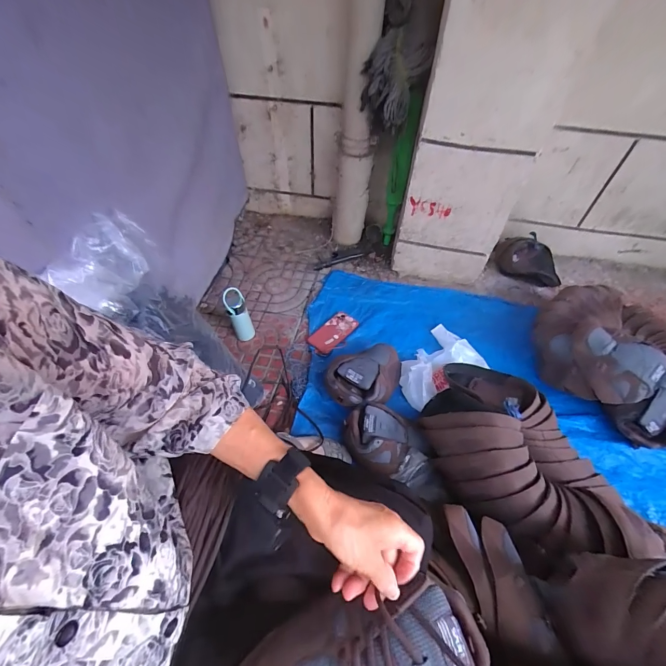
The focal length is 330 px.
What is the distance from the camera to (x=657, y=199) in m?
1.065

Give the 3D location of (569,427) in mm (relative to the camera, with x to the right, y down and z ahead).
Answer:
(618, 247, 854)

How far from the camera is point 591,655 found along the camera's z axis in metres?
0.342

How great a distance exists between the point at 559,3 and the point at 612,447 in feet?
3.166

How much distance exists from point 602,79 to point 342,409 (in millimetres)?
1009

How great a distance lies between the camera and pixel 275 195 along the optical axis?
56.12 inches

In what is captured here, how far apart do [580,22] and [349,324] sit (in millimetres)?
823

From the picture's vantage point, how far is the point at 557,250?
4.204 ft

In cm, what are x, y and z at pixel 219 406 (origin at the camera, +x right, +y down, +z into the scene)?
(-10.9, 7.1, 31.3)

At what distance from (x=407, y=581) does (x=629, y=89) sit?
46.05 inches

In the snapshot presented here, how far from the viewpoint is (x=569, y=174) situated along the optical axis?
105.8cm

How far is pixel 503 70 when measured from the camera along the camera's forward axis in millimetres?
735

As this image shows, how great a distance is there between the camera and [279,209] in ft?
4.877

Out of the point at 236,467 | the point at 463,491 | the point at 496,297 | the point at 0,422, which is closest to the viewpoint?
the point at 0,422

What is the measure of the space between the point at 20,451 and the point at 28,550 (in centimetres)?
5.7

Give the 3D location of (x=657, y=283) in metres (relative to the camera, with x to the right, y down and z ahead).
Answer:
(1.204, -0.184, 1.215)

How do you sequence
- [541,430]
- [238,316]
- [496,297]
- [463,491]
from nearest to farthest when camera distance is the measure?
1. [463,491]
2. [541,430]
3. [238,316]
4. [496,297]

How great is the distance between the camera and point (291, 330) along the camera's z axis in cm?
102.3

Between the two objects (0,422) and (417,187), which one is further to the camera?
(417,187)

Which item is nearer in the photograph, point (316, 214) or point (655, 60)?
point (655, 60)

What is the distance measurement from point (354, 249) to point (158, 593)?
45.07 inches

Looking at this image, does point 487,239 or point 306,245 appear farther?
point 306,245

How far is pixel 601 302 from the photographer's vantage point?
3.157 ft
